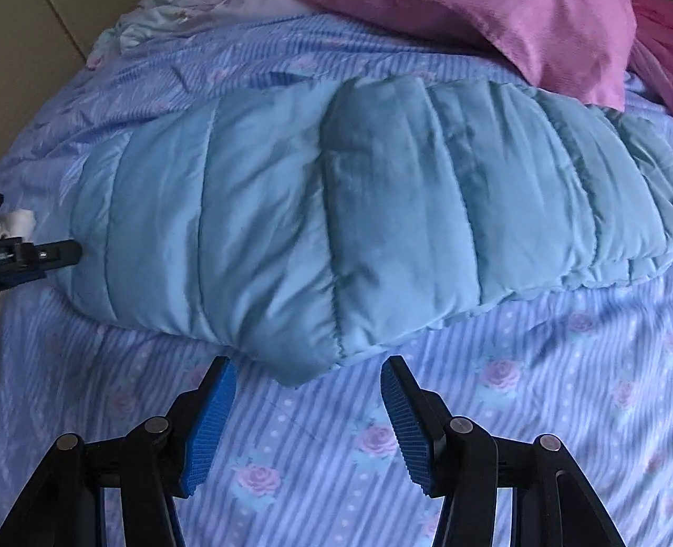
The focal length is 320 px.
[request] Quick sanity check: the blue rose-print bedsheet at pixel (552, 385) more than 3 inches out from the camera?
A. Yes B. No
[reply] A. Yes
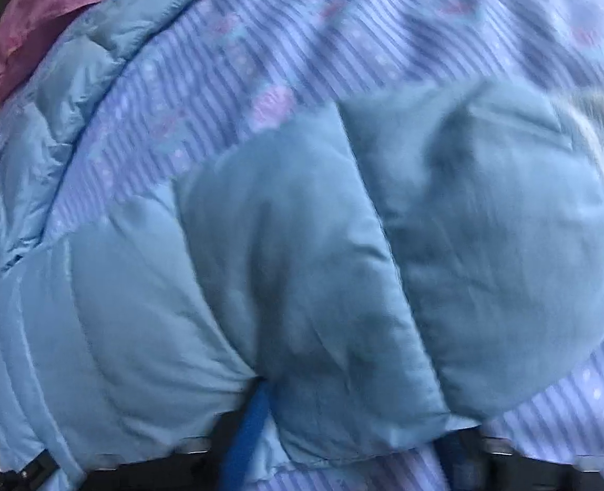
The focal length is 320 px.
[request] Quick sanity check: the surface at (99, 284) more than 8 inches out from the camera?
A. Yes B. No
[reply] B. No
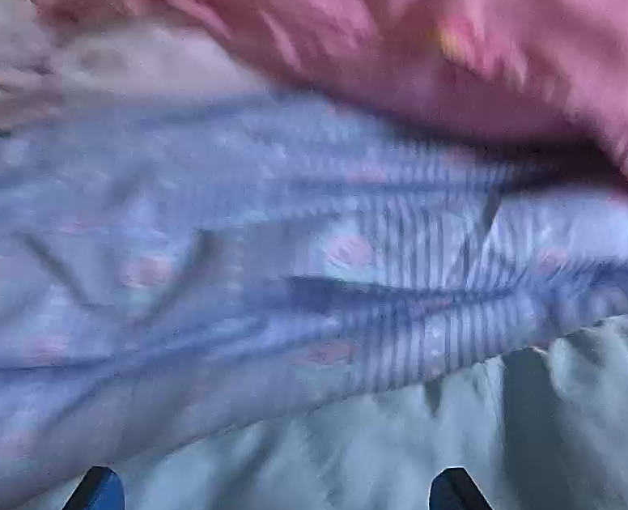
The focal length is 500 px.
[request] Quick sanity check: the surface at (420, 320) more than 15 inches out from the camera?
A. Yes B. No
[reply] B. No
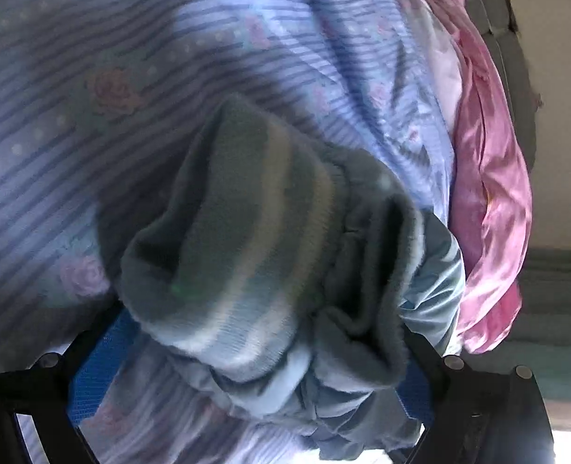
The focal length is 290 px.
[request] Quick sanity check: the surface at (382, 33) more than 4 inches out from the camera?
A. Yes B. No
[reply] A. Yes
